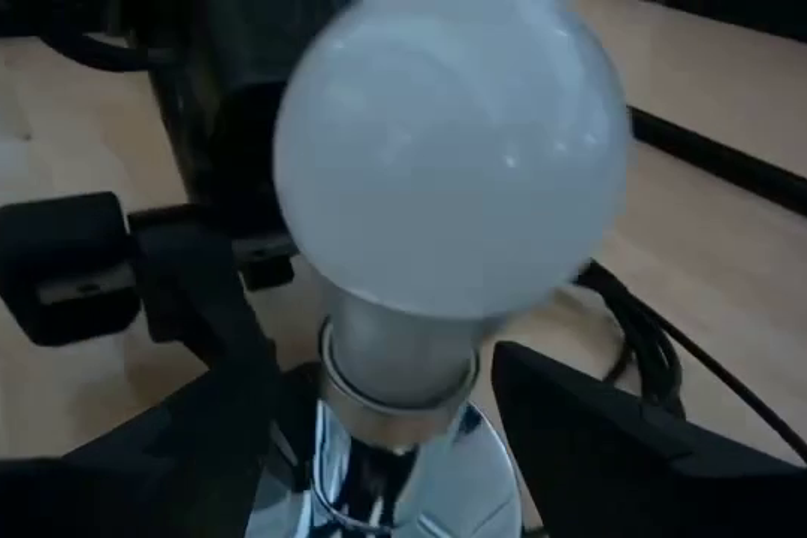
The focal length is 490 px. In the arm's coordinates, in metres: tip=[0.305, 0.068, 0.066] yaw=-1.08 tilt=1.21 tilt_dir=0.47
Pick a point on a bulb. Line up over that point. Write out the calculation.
Bulb: pixel (450, 151)
Going straight down, the gripper lands at: (355, 513)
Gap right in the picture ≈ 0.000 m
Gap up in the picture ≈ -0.011 m (as if seen from straight overhead; perspective puts the point's pixel above the landing spot)
Picture right, in the arm's axes = (cos(yaw), sin(yaw)) = (cos(-1.08), sin(-1.08)) = (0.471, -0.882)
Picture up, in the arm's axes = (-sin(yaw), cos(yaw)) = (0.882, 0.471)
Move = gap right × picture right + gap up × picture up = 0.000 × (0.471, -0.882) + (-0.011) × (0.882, 0.471) = (-0.010, -0.005) m
New position = tip + move = (0.305, 0.068) + (-0.010, -0.005) = (0.295, 0.063) m
Length of the move = √((-0.010)² + (-0.005)²) = 0.011 m
Lined up to begin with (within 0.02 m)? 0.011 < 0.02, so yes
